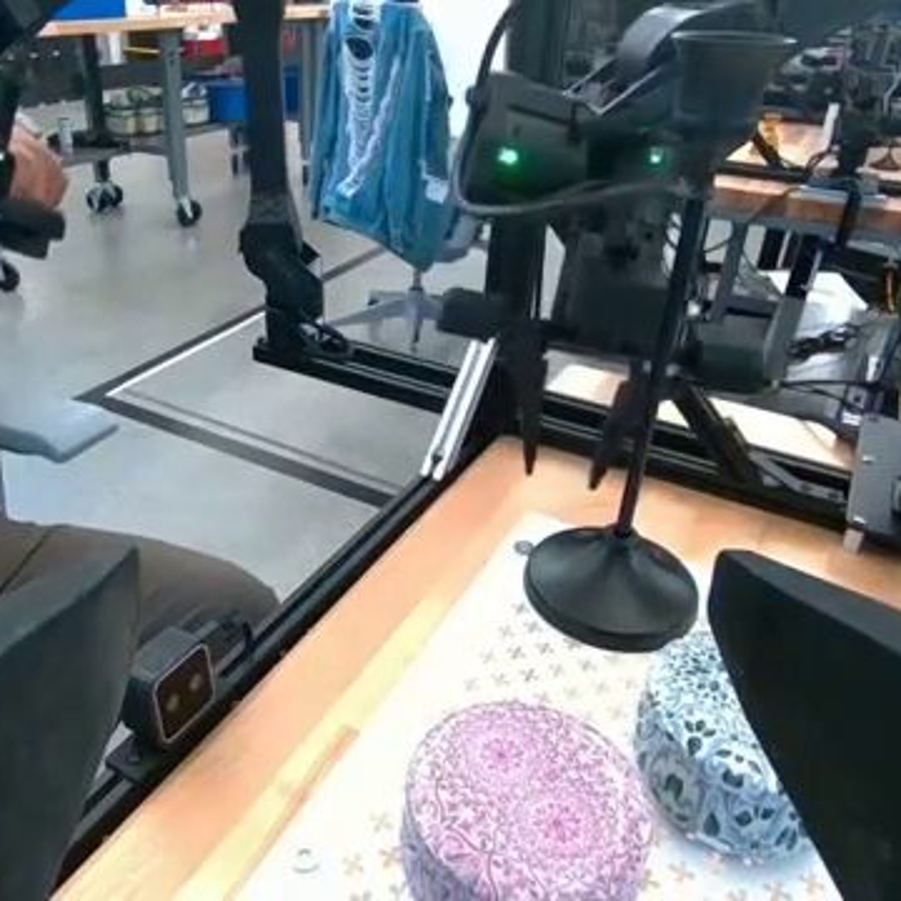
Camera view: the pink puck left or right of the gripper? right
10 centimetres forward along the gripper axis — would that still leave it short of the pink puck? no
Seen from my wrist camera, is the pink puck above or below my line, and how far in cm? 9.7 centimetres down
